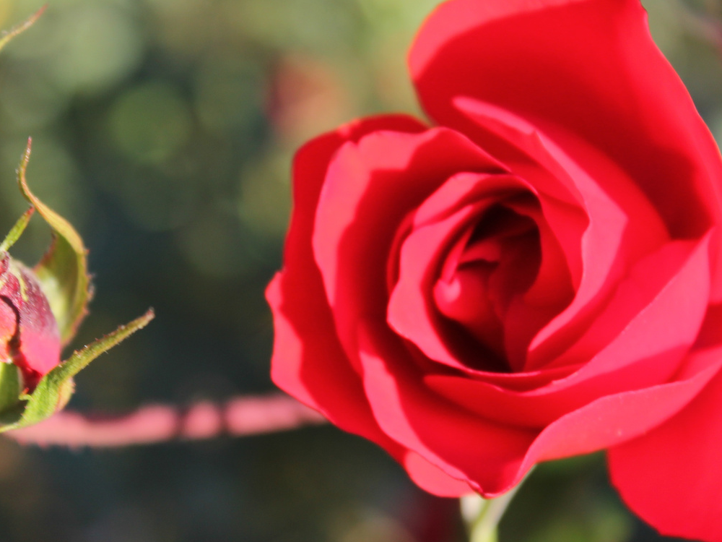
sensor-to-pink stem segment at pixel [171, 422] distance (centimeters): 15.9
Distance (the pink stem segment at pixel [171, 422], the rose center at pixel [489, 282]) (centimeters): 4.7
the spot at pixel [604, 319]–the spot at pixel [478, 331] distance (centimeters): 2.1
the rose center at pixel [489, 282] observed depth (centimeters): 15.6
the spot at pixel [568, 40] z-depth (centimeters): 14.3
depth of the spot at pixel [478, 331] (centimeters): 15.7
